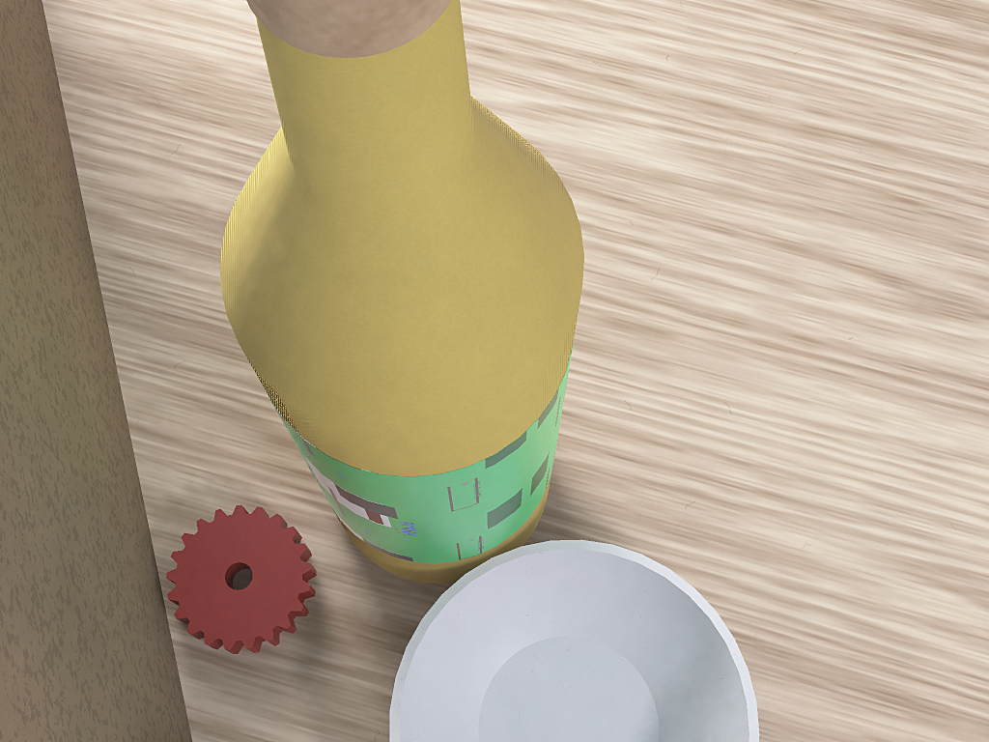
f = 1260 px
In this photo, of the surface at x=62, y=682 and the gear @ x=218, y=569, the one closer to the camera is the surface at x=62, y=682.
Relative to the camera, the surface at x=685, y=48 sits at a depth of forty-nine centimetres.
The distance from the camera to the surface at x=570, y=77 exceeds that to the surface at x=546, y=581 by eight centimetres.
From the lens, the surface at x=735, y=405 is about forty-five centimetres away.
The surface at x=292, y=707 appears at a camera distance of forty-one centimetres.
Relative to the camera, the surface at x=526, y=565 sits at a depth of forty centimetres.
